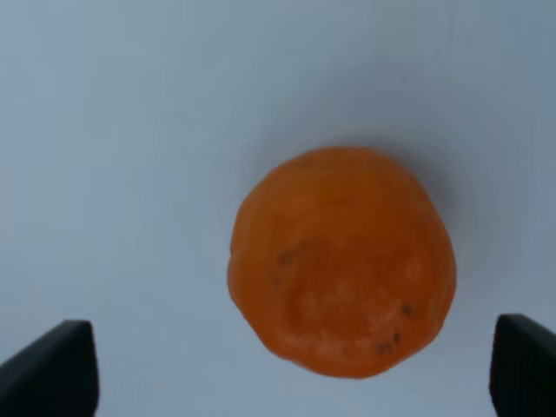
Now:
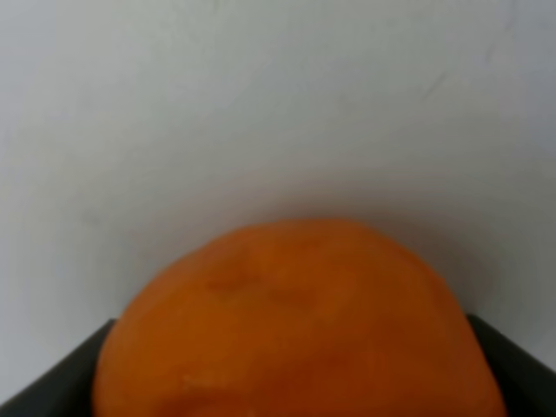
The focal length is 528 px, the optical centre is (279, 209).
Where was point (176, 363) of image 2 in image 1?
[271, 204]
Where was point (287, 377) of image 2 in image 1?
[324, 202]
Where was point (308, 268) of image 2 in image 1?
[335, 164]
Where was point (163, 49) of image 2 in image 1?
[255, 68]
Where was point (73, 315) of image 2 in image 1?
[198, 232]
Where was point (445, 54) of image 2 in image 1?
[409, 63]
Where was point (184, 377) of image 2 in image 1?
[275, 208]
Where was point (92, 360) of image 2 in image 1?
on the gripper
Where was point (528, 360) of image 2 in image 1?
on the gripper
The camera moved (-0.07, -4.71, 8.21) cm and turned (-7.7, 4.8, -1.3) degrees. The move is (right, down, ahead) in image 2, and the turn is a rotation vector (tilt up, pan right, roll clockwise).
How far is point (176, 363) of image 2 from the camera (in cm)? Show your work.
Match in image 1: (271, 204)
Lens distortion: small
With the camera's turn undone = (271, 204) rotated by (7.7, -4.8, 1.3) degrees = (227, 132)
Shift in y = 132 - 363 = -231 px
Pixels from centre = 132 - 209 = -77 px
Depth = (focal length * move down - pixels from centre * move ahead) / shift = (528 * (-4.71) - (-77) * 8.21) / (-231) = (-2486.88 - (-632.17)) / (-231) = -1854.71 / (-231) = 8.0 cm
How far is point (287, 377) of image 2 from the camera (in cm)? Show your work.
Match in image 1: (324, 202)
Lens distortion: small
With the camera's turn undone = (324, 202) rotated by (7.7, -4.8, 1.3) degrees = (281, 131)
Shift in y = 131 - 377 = -246 px
Pixels from centre = 131 - 209 = -78 px
Depth = (focal length * move down - pixels from centre * move ahead) / shift = (528 * (-4.71) - (-78) * 8.21) / (-246) = (-2486.88 - (-640.38)) / (-246) = -1846.5 / (-246) = 7.5 cm
